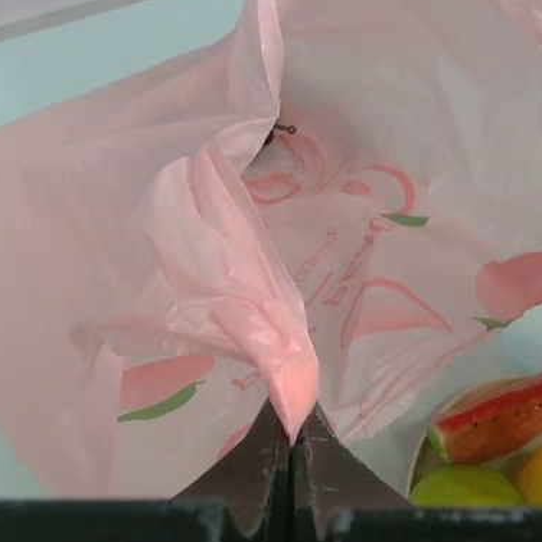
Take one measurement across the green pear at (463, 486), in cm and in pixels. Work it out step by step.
Actual size ≈ 6.1 cm
Edge pixels: (414, 486), (513, 486)
Size in the image = 513 - 414 = 99 px
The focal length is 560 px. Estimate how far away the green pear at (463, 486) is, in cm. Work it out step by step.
Distance = focal length × actual size / size in the image = 560 × 6.1 / 99 = 34.5 cm
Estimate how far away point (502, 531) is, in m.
0.033
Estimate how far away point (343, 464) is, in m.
0.097
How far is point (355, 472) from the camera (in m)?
0.093
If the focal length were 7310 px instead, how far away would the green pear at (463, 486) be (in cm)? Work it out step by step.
Distance = focal length × actual size / size in the image = 7310 × 6.1 / 99 = 450.4 cm
